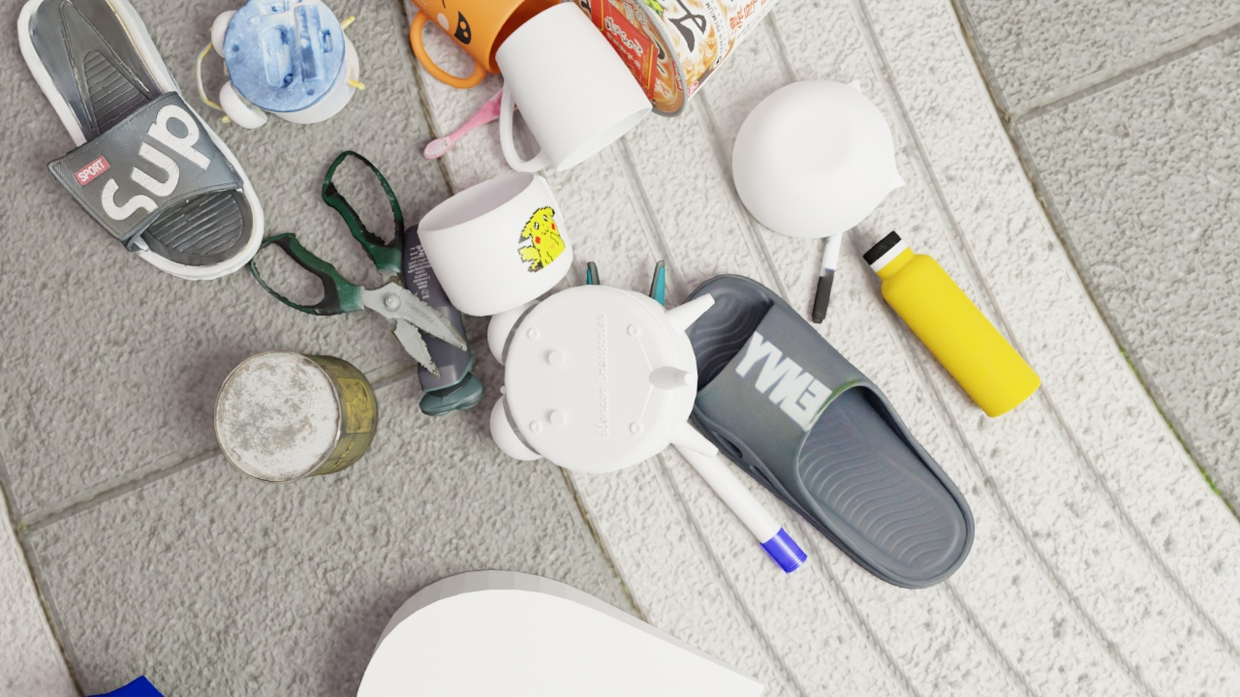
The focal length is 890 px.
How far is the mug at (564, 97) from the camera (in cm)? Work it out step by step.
Edge pixels: (503, 155), (627, 67)
Actual span parallel to the image plane ≈ 10.8 cm
Span in pixels = √((627 - 503)² + (155 - 67)²) = 152 px
Distance = focal length × actual span / span in pixels = 890 × 10.8 / 152 = 63.2 cm
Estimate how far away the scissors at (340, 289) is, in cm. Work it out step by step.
Edge pixels: (274, 235), (439, 378)
Actual span parallel to the image plane ≈ 15.7 cm
Span in pixels = √((439 - 274)² + (378 - 235)²) = 218 px
Distance = focal length × actual span / span in pixels = 890 × 15.7 / 218 = 64.1 cm
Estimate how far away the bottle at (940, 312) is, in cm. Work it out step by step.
Edge pixels: (877, 242), (1021, 403)
Actual span parallel to the image plane ≈ 15.2 cm
Span in pixels = √((1021 - 877)² + (403 - 242)²) = 216 px
Distance = focal length × actual span / span in pixels = 890 × 15.2 / 216 = 62.6 cm
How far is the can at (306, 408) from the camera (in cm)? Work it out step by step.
Edge pixels: (213, 419), (378, 418)
Actual span parallel to the image plane ≈ 11.7 cm
Span in pixels = √((378 - 213)² + (419 - 418)²) = 165 px
Distance = focal length × actual span / span in pixels = 890 × 11.7 / 165 = 63.1 cm
